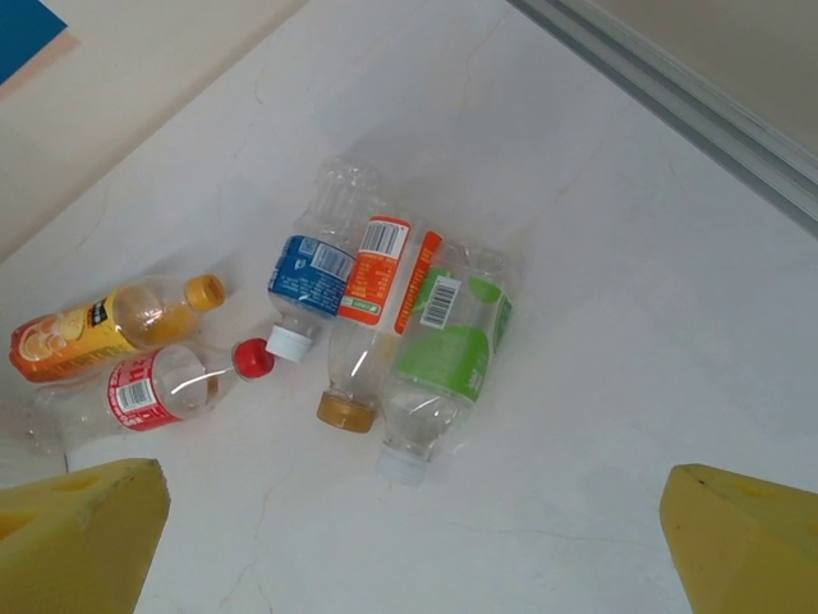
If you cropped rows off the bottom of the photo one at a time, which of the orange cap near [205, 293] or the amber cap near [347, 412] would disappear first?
the amber cap
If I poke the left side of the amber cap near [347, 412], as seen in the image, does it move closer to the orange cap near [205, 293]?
no
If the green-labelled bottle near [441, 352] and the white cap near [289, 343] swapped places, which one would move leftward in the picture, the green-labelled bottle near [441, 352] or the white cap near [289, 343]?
the green-labelled bottle
